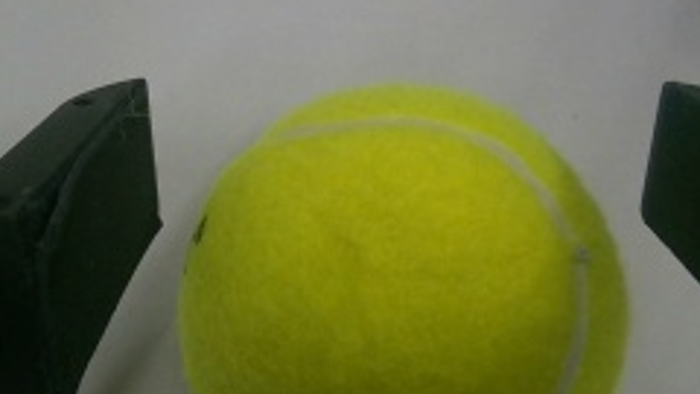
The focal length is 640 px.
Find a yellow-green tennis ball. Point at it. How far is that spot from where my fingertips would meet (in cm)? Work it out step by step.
Where the fingertips would meet: at (392, 119), depth ≈ 11.2 cm
Yellow-green tennis ball: at (406, 302), depth ≈ 6.7 cm
Forward = object depth - fingertip depth = 6.7 - 11.2 = -4.5 cm
Right of the fingertips ≈ -0.2 cm
Down from the fingertips ≈ 1.9 cm
Distance = √(forward² + right² + down²) = √((-4.5)² + (-0.2)² + 1.9²) = 4.9 cm
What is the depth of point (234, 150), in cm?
14.0
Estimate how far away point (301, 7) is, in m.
0.160
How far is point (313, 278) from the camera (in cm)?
7.0
